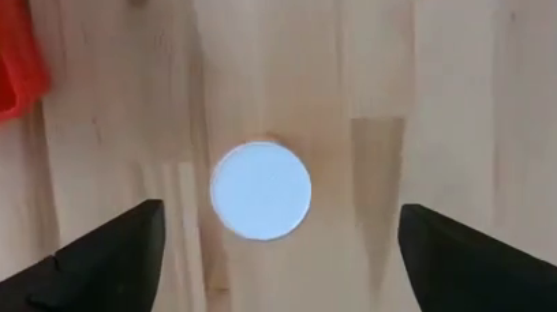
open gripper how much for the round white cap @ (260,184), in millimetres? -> Approximately 45 mm.
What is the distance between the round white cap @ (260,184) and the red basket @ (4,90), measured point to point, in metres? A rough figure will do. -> Approximately 0.13 m.
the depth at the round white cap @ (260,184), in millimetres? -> Approximately 197 mm.
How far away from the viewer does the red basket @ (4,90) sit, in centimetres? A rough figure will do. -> Approximately 22 cm.
